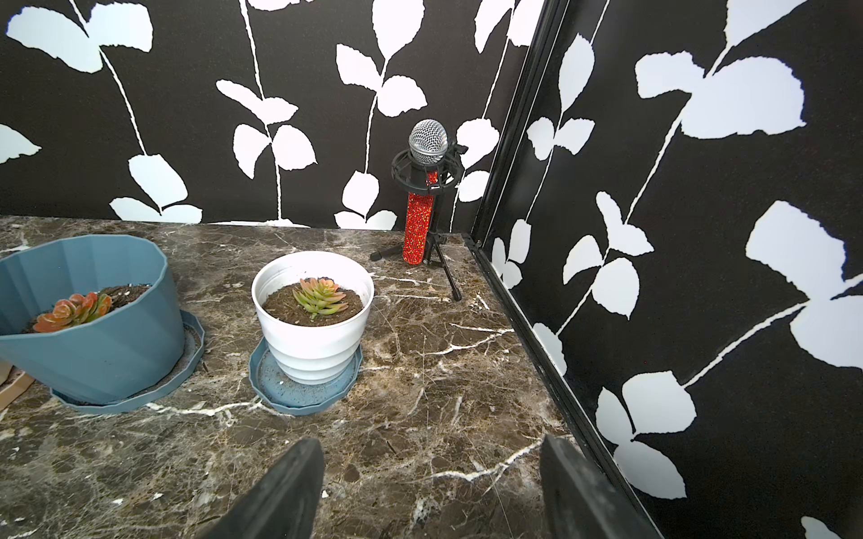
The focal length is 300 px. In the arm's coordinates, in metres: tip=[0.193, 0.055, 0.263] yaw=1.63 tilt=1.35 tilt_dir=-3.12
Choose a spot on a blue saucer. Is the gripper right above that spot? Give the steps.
Blue saucer: at (298, 399)
Going straight down, the gripper lands: below the image
Offset right in the image ~ -0.114 m
Offset up in the image ~ 0.153 m
Image right, in the arm's axes = (cos(yaw), sin(yaw)) = (cos(1.63), sin(1.63)) = (-0.059, 0.998)
Image up, in the arm's axes = (-sin(yaw), cos(yaw)) = (-0.998, -0.059)
Move = offset right * image right + offset up * image up = -0.114 * (-0.059, 0.998) + 0.153 * (-0.998, -0.059) = (-0.146, -0.123) m
Target = tip + move = (0.193, 0.055) + (-0.146, -0.123) = (0.047, -0.068) m
Length of the move = sqrt((-0.146)**2 + (-0.123)**2) = 0.191 m
Lined up (within 0.02 m)? 0.191 >= 0.02, so no
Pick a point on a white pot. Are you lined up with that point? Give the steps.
White pot: at (313, 352)
Going straight down, the gripper lands: below the image
Offset right in the image ~ -0.093 m
Offset up in the image ~ 0.158 m
Image right, in the arm's axes = (cos(yaw), sin(yaw)) = (cos(1.63), sin(1.63)) = (-0.059, 0.998)
Image up, in the arm's axes = (-sin(yaw), cos(yaw)) = (-0.998, -0.059)
Move = offset right * image right + offset up * image up = -0.093 * (-0.059, 0.998) + 0.158 * (-0.998, -0.059) = (-0.152, -0.102) m
Target = tip + move = (0.193, 0.055) + (-0.152, -0.102) = (0.041, -0.047) m
Length of the move = sqrt((-0.152)**2 + (-0.102)**2) = 0.183 m
Lined up (within 0.02 m)? 0.183 >= 0.02, so no
